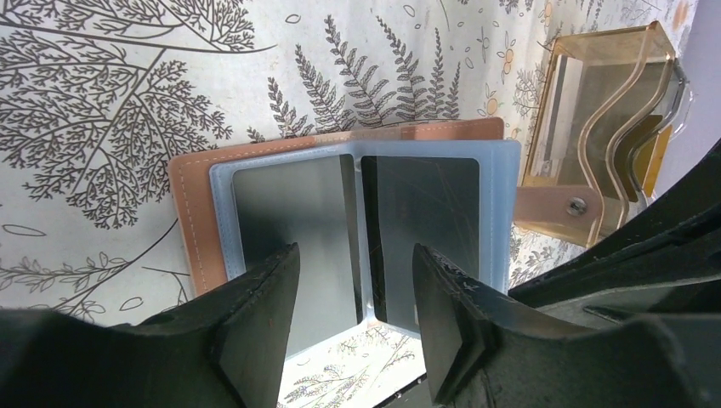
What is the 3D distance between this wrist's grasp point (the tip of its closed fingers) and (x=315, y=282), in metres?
0.029

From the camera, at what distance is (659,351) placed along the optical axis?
31mm

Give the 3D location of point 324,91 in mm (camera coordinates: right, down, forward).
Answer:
(-16, -50, 157)

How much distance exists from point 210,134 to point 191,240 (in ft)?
0.126

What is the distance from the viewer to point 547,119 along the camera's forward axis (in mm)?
303

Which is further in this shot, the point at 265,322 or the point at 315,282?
the point at 315,282

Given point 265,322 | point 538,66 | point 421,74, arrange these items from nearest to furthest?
point 265,322, point 421,74, point 538,66

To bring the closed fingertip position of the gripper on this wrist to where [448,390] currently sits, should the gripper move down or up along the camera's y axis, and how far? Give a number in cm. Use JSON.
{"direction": "down", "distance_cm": 2.5}

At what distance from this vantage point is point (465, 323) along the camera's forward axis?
7.4 centimetres

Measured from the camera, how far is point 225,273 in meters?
0.140

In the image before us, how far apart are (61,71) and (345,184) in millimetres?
104

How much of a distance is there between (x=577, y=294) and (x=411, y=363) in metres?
0.151

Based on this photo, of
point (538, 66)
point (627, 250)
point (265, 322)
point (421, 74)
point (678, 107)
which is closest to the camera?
point (265, 322)

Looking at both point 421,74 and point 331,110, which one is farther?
point 421,74

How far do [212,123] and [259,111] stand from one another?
0.74 inches

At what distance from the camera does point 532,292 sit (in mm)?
147

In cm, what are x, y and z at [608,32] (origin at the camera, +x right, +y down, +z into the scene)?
(18.1, -12.9, 26.5)

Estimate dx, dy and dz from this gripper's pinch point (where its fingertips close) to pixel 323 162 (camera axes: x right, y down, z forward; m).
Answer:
(-0.014, -0.038, 0.007)

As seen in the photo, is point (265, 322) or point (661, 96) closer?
point (265, 322)

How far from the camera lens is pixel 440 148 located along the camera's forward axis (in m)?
0.142

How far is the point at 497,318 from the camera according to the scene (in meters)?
0.075

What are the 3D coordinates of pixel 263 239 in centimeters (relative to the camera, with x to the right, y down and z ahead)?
(-3.9, 1.2, 14.5)

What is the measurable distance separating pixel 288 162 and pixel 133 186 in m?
0.054

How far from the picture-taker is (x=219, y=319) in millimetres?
73

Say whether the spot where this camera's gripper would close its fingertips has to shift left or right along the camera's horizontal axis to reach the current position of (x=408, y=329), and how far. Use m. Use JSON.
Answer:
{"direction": "right", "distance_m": 0.024}

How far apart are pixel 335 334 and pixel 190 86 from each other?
12.7 centimetres

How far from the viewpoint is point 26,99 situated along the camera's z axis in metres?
0.097
